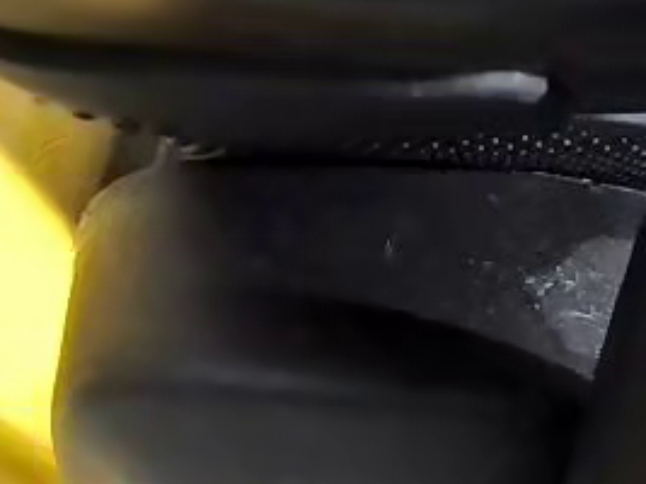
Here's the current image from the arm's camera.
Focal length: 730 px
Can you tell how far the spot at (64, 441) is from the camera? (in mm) 94mm
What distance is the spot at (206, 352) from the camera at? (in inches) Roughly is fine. 3in
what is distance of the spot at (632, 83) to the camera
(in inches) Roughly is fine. 2in
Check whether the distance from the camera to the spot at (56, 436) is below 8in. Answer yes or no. yes
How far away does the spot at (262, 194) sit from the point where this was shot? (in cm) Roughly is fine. 9cm
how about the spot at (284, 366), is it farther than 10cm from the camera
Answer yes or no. no
